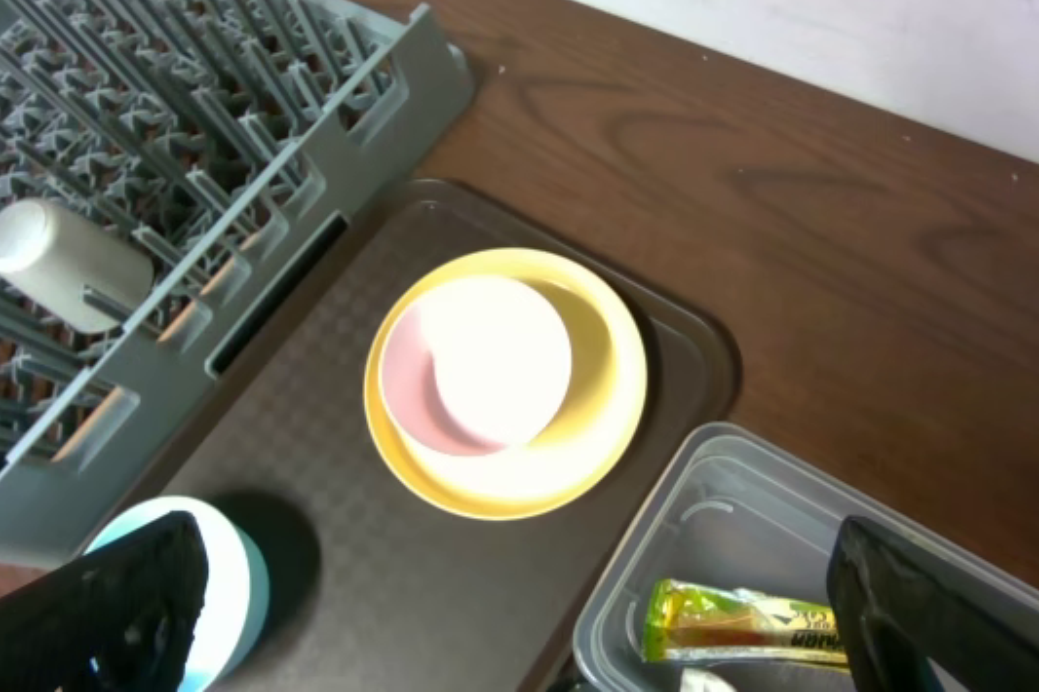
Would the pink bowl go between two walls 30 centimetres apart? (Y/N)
Y.
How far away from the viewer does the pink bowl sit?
That's 43.4 centimetres.
